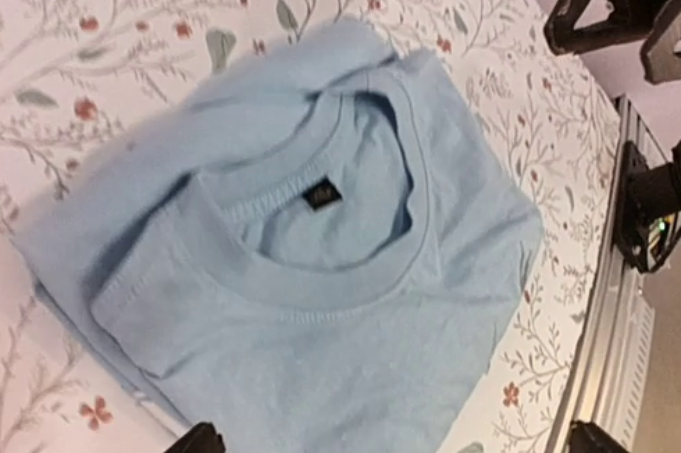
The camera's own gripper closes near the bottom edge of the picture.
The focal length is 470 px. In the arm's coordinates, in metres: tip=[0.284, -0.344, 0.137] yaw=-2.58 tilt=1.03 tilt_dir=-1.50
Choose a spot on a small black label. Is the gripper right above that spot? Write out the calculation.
Small black label: pixel (323, 193)
Where the gripper would land: (228, 422)
Error right in the picture: about 0.035 m
Error up in the picture: about 0.112 m
Picture right, in the arm's axes = (cos(yaw), sin(yaw)) = (cos(-2.58), sin(-2.58)) = (-0.846, -0.533)
Picture up, in the arm's axes = (-sin(yaw), cos(yaw)) = (0.533, -0.846)
Move = error right * picture right + error up * picture up = 0.035 * (-0.846, -0.533) + 0.112 * (0.533, -0.846) = (0.030, -0.113) m
Goal = tip + move = (0.284, -0.344) + (0.030, -0.113) = (0.314, -0.457) m
Length of the move = sqrt(0.030^2 + (-0.113)^2) = 0.117 m
Lined up (within 0.02 m)? 0.117 >= 0.02, so no
